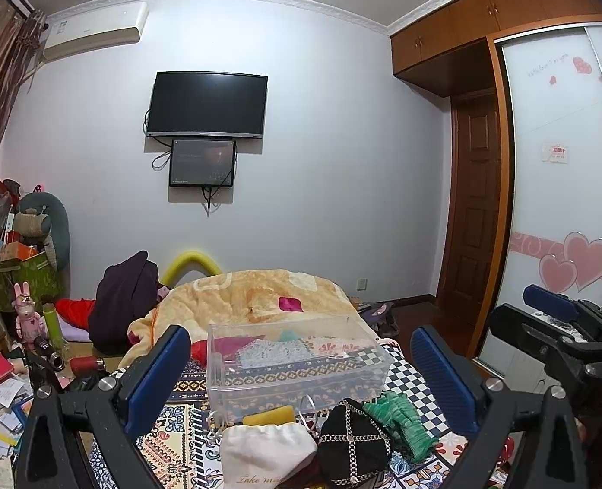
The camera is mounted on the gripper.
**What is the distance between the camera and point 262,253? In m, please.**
Roughly 1.78 m

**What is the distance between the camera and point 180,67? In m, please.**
Roughly 1.33 m

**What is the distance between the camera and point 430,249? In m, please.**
Roughly 2.33 m

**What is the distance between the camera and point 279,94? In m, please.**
Roughly 1.60 m

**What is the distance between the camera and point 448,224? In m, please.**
Roughly 2.23 m

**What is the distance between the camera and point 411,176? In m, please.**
Roughly 2.09 m

